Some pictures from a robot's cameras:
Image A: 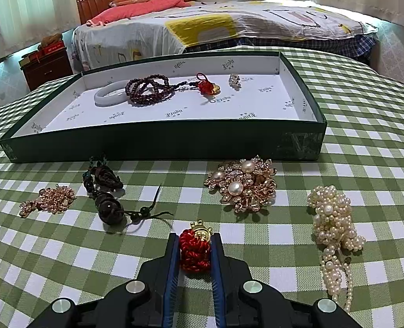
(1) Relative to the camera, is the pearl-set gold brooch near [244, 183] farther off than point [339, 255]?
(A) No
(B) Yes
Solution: (B)
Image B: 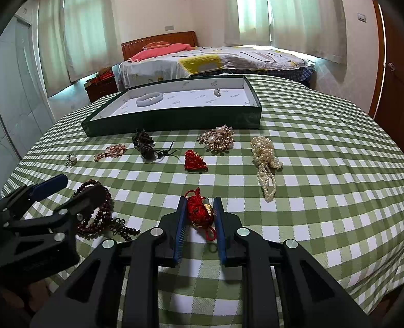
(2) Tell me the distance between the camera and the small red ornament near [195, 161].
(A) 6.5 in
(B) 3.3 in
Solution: (A)
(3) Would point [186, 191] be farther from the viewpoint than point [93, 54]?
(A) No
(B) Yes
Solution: (A)
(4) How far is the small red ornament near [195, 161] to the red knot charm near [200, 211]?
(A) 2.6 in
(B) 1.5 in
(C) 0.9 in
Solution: (A)
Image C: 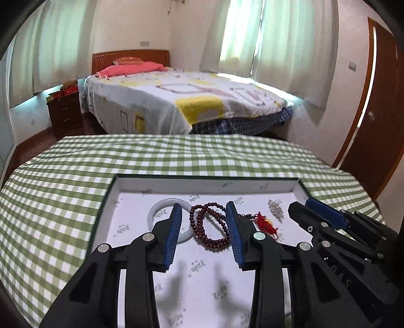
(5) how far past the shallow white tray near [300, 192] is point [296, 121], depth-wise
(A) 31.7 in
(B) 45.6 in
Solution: (B)
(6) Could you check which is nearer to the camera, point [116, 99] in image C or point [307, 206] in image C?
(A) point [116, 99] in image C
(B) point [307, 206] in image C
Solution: (B)
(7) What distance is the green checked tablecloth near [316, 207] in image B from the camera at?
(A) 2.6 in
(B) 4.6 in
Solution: (B)
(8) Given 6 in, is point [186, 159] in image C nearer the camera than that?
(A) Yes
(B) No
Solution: (B)
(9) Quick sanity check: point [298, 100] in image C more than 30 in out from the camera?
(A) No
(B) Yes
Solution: (B)
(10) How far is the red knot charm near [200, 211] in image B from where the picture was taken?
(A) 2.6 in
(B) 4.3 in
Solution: (B)
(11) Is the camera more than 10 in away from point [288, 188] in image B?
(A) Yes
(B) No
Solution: (B)
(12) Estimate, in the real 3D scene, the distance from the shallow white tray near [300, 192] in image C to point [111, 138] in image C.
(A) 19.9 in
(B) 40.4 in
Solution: (A)
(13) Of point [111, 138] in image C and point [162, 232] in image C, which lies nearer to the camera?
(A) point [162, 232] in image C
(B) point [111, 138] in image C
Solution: (A)
